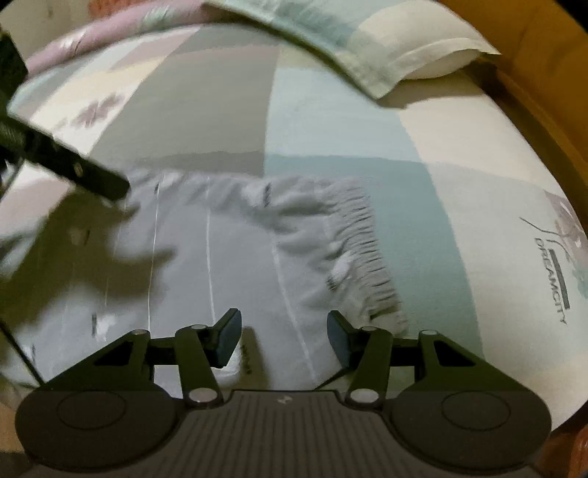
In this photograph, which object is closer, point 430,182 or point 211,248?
point 211,248

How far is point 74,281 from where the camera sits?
0.181 meters

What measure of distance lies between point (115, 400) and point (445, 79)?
2.203 feet

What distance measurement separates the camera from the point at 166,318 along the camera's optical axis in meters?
0.174

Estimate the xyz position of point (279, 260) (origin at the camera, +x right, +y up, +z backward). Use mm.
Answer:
(-6, -4, -200)

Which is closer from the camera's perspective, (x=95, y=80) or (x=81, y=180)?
(x=81, y=180)

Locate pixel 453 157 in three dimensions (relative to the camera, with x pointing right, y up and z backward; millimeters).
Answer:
(204, 120, -279)

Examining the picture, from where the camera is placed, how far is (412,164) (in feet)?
0.868

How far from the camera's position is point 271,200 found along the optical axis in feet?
0.716

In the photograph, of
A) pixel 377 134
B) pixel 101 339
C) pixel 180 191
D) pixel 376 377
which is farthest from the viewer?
pixel 377 134

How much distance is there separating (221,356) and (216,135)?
0.252 metres

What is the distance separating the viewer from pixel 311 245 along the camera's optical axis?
205 millimetres

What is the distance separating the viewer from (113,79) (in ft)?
1.267

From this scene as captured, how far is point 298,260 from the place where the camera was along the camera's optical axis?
7.89 inches

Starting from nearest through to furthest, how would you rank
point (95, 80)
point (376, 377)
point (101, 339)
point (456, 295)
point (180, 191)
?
1. point (376, 377)
2. point (101, 339)
3. point (456, 295)
4. point (180, 191)
5. point (95, 80)

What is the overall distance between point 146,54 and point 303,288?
2.168ft

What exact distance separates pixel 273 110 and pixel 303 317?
0.252 metres

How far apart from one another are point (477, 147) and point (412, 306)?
28.1cm

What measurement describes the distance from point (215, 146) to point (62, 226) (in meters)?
0.184

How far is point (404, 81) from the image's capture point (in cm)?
38.0

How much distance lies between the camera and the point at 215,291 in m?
0.187

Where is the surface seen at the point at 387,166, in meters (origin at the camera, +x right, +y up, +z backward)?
(0.102, 0.091, -0.259)

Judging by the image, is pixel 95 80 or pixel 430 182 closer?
pixel 430 182
